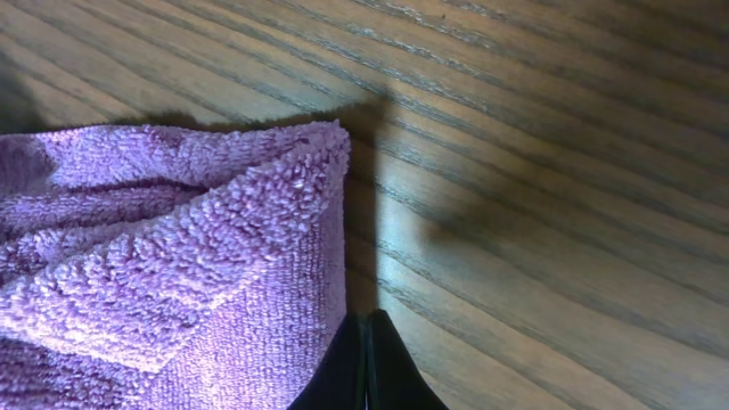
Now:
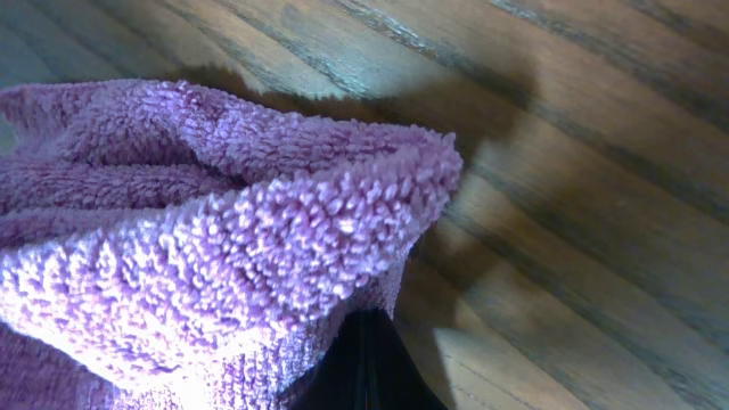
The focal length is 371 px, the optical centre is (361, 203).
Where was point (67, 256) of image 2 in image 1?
moved
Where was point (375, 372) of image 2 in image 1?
on the gripper
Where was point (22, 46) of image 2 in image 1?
out of view
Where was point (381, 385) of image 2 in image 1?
on the gripper
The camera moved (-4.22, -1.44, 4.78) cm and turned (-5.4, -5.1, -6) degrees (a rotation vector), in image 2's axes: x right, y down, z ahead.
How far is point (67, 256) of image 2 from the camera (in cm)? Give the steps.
Same point in image 1: it moved, so can't triangulate
Estimated depth ≈ 6.9 cm
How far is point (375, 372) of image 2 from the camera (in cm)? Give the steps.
Same point in image 1: it moves with the camera, so can't triangulate
Estimated depth ≈ 6.4 cm
